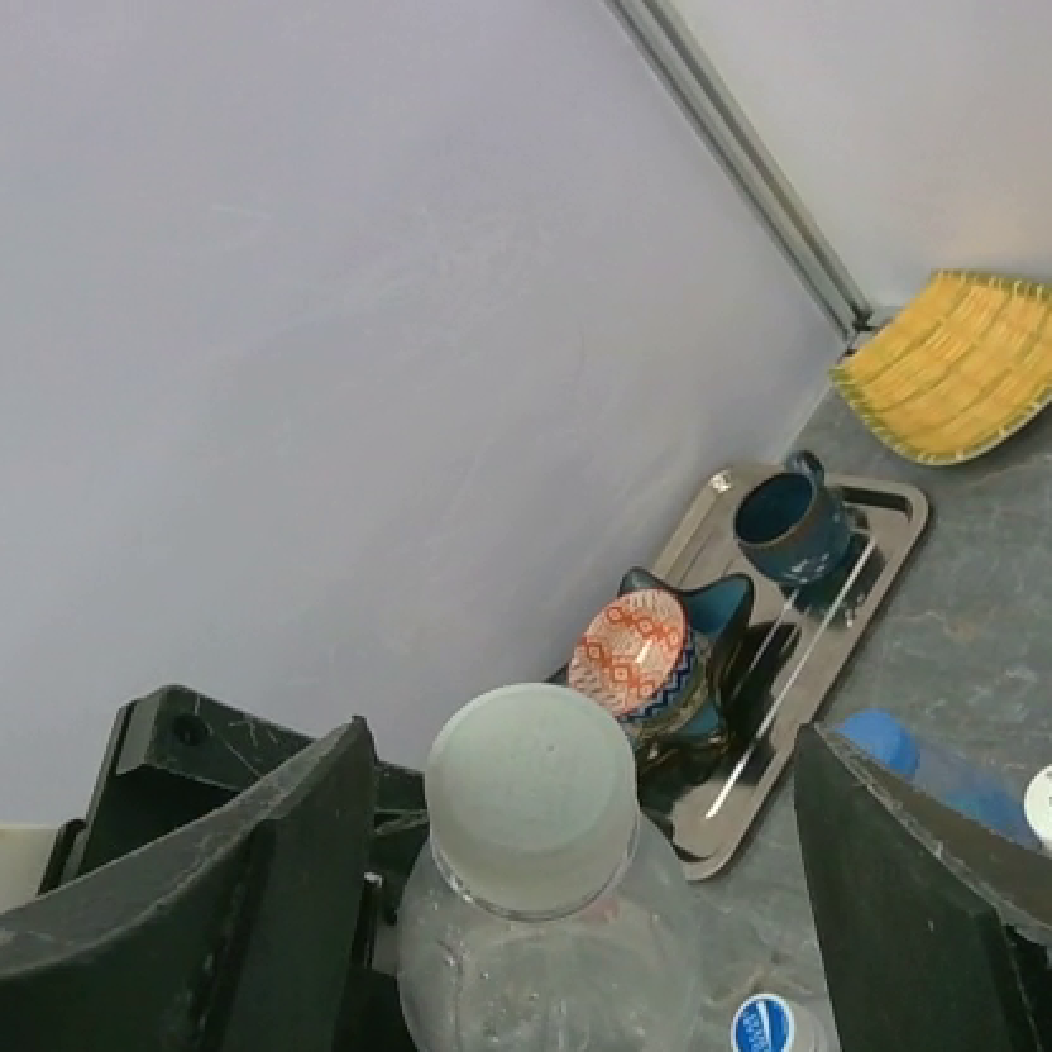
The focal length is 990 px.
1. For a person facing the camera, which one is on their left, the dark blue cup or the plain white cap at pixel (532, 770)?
The dark blue cup
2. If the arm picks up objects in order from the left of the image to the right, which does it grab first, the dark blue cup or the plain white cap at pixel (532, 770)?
The plain white cap
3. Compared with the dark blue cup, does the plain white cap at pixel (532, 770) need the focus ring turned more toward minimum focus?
Yes
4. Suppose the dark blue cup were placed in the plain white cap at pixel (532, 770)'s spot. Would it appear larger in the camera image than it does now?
Yes
